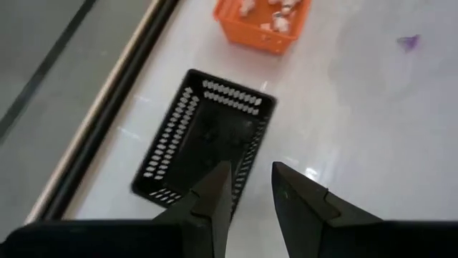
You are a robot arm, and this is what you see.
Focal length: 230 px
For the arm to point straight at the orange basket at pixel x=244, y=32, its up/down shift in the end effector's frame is 0.074 m up.
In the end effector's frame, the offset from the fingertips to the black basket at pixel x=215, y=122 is 0.031 m left, 0.039 m down and 0.199 m forward.
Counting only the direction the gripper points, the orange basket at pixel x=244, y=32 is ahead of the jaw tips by 0.235 m.
